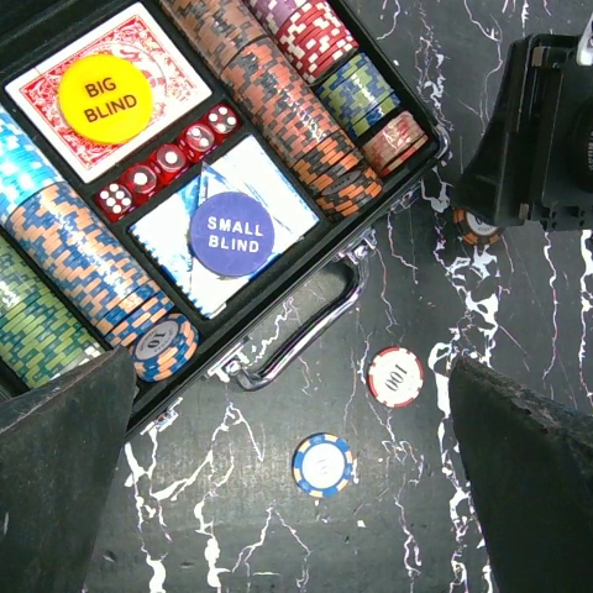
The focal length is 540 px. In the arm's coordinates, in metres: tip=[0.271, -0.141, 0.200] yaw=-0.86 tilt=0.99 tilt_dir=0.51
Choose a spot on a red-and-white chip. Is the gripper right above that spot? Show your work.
Red-and-white chip: pixel (394, 373)
Where the gripper would land: (209, 356)
Gap right in the image ≈ 0.128 m
Gap up in the image ≈ -0.012 m
Image right, in the arm's axes = (cos(yaw), sin(yaw)) = (cos(-0.86), sin(-0.86)) = (0.652, -0.758)
Image up, in the arm's axes = (-sin(yaw), cos(yaw)) = (0.758, 0.652)
Move = gap right * image right + gap up * image up = 0.128 * (0.652, -0.758) + (-0.012) * (0.758, 0.652) = (0.074, -0.105) m
Target = tip + move = (0.271, -0.141) + (0.074, -0.105) = (0.345, -0.246) m
Length of the move = sqrt(0.074^2 + (-0.105)^2) = 0.128 m
Lined up (within 0.02 m)? 0.128 >= 0.02, so no
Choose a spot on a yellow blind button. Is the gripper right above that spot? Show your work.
Yellow blind button: pixel (103, 89)
Where the gripper would land: (209, 356)
Gap right in the image ≈ -0.060 m
Gap up in the image ≈ 0.142 m
Image right, in the arm's axes = (cos(yaw), sin(yaw)) = (cos(-0.86), sin(-0.86)) = (0.652, -0.758)
Image up, in the arm's axes = (-sin(yaw), cos(yaw)) = (0.758, 0.652)
Move = gap right * image right + gap up * image up = -0.060 * (0.652, -0.758) + 0.142 * (0.758, 0.652) = (0.069, 0.138) m
Target = tip + move = (0.271, -0.141) + (0.069, 0.138) = (0.340, -0.003) m
Length of the move = sqrt(0.069^2 + 0.138^2) = 0.154 m
Lined up (within 0.02 m)? 0.154 >= 0.02, so no
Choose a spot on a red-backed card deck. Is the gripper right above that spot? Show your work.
Red-backed card deck: pixel (129, 37)
Where the gripper would land: (209, 356)
Gap right in the image ≈ -0.047 m
Gap up in the image ≈ 0.178 m
Image right, in the arm's axes = (cos(yaw), sin(yaw)) = (cos(-0.86), sin(-0.86)) = (0.652, -0.758)
Image up, in the arm's axes = (-sin(yaw), cos(yaw)) = (0.758, 0.652)
Move = gap right * image right + gap up * image up = -0.047 * (0.652, -0.758) + 0.178 * (0.758, 0.652) = (0.104, 0.152) m
Target = tip + move = (0.271, -0.141) + (0.104, 0.152) = (0.375, 0.011) m
Length of the move = sqrt(0.104^2 + 0.152^2) = 0.184 m
Lined up (within 0.02 m)? 0.184 >= 0.02, so no
